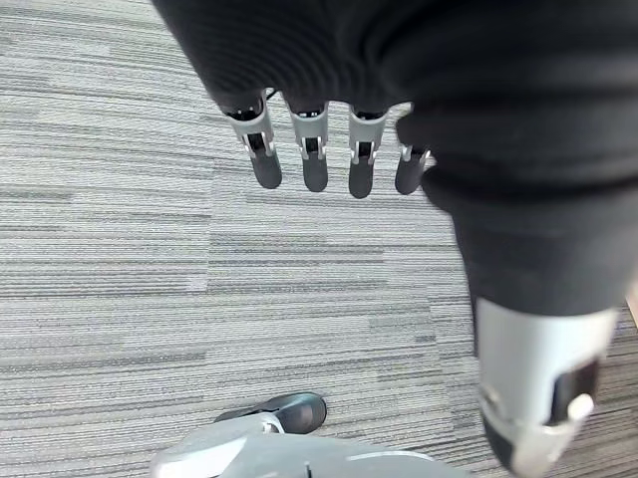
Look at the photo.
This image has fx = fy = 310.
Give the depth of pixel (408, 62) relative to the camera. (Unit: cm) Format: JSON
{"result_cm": 5.5}

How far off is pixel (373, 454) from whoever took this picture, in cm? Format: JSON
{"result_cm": 27.2}

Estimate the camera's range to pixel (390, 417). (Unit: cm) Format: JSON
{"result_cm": 57.5}

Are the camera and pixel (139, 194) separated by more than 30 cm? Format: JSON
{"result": true}

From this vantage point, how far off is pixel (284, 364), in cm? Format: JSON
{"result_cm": 54.8}

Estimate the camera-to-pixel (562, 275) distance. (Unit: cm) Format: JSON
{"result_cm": 5.4}

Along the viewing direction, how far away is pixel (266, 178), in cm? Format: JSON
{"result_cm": 17.5}

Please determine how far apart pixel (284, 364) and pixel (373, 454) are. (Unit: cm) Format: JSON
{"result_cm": 29.9}

